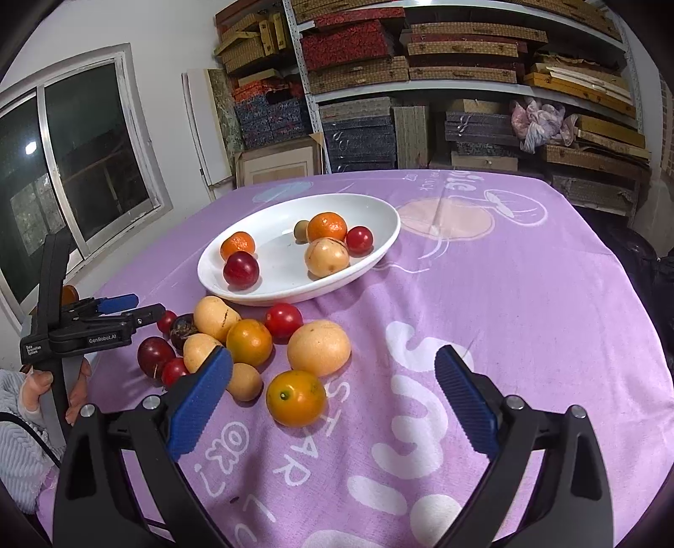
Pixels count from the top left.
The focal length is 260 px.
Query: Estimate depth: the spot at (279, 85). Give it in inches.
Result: 56.6 in.
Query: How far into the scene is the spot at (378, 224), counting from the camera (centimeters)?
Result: 32.8 cm.
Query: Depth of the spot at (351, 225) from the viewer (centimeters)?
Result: 36.6 cm.
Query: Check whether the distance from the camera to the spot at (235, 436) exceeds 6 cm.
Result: Yes.
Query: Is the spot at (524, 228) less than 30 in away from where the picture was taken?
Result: Yes.
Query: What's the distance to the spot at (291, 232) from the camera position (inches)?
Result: 15.3 in.
